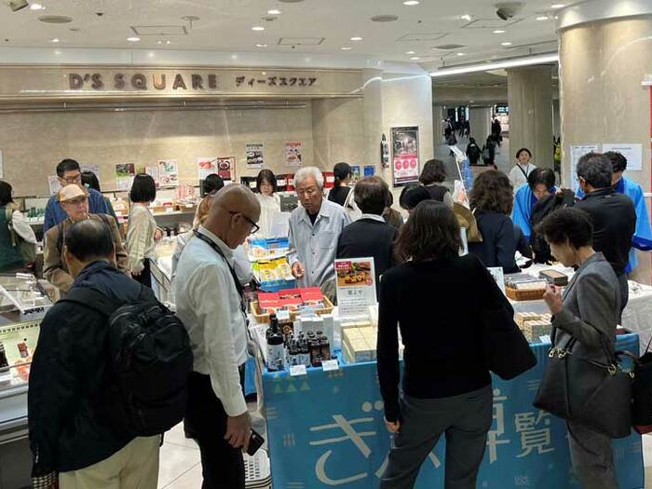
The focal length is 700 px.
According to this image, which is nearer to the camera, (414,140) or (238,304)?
(238,304)

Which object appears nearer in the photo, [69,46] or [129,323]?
[129,323]

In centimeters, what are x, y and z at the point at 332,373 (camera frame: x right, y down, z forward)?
(3, 60, 323)

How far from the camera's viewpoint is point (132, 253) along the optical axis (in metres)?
6.28

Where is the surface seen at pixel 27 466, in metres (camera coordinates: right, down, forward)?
(-1.39, 1.03, 3.30)

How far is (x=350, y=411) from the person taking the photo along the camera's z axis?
327 centimetres

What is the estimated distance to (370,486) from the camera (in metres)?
3.32

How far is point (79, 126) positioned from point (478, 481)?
28.2ft

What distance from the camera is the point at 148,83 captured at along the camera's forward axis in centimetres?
976

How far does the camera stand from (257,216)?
111 inches

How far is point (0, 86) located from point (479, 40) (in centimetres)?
675

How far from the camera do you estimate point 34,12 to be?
6769mm

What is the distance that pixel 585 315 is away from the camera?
2.85 meters

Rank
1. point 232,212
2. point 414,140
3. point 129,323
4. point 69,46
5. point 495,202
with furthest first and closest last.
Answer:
point 414,140 → point 69,46 → point 495,202 → point 232,212 → point 129,323

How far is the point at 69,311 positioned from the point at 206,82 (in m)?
8.36

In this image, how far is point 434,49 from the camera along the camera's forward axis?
11.5m

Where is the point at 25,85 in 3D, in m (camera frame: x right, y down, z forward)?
(-3.80, -2.02, 8.97)

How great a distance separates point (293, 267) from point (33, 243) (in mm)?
3202

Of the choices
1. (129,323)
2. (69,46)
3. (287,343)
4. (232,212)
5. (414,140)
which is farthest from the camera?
(414,140)

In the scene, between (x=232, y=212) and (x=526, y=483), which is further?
(x=526, y=483)

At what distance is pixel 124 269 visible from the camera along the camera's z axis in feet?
16.4

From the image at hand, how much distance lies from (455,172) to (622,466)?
2282 cm

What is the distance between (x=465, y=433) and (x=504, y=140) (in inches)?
1400
